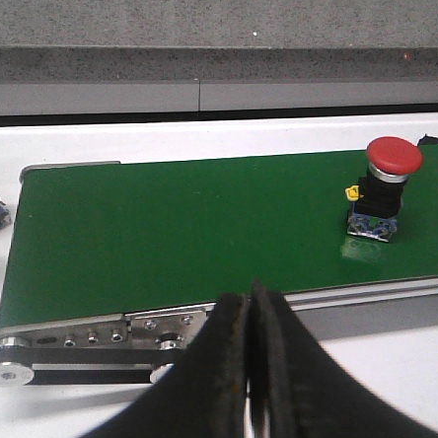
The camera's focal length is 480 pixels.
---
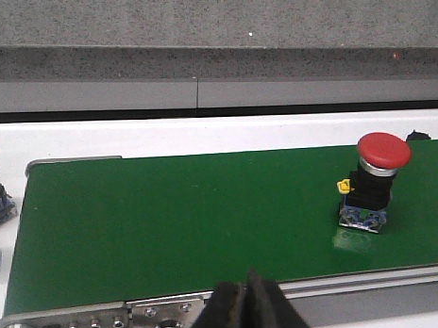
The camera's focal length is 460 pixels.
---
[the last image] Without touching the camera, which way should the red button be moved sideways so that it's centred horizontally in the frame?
Left.
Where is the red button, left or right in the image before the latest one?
Right.
